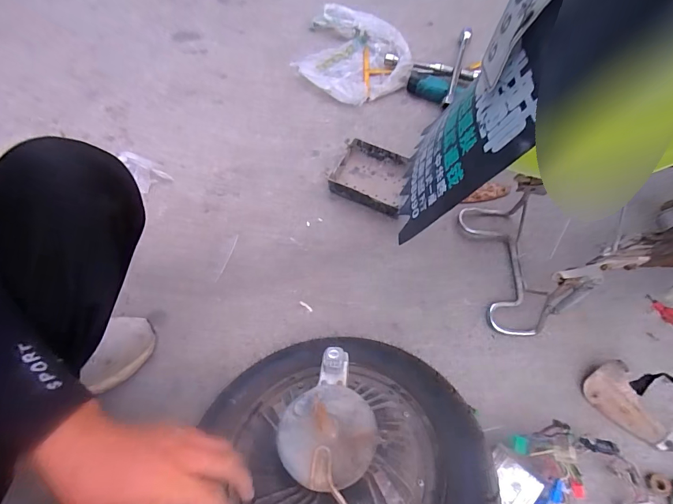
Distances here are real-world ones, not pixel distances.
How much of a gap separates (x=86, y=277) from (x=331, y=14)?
933 millimetres

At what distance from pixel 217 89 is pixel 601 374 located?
97.0cm

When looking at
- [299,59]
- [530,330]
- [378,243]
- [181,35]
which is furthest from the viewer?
[181,35]

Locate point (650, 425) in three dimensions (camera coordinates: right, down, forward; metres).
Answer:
(0.464, 0.257, 0.550)

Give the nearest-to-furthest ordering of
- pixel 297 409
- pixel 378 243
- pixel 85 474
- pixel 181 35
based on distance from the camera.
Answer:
pixel 85 474
pixel 297 409
pixel 378 243
pixel 181 35

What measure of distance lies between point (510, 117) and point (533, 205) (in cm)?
49.6

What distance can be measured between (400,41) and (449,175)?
2.376ft

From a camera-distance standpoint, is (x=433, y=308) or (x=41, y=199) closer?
(x=41, y=199)

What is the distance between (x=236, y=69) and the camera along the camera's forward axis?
3.158 ft

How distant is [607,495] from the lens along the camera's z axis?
0.51 m

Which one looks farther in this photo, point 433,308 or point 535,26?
point 433,308

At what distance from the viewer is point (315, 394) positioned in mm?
446

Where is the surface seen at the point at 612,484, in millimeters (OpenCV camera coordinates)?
(383, 322, 516)

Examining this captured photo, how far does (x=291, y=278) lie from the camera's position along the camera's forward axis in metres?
0.69

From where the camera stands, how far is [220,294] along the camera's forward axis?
2.204 feet

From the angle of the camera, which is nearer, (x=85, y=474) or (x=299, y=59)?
(x=85, y=474)

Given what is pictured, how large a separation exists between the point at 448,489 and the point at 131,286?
0.59m

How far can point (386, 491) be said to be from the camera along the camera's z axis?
0.39 meters

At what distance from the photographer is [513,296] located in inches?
25.81

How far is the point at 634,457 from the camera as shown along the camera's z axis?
1.766 feet

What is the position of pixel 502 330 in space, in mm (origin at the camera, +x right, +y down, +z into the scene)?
(283, 133, 635)

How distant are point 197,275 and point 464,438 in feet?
1.66

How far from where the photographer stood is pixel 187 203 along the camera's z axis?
2.532 ft
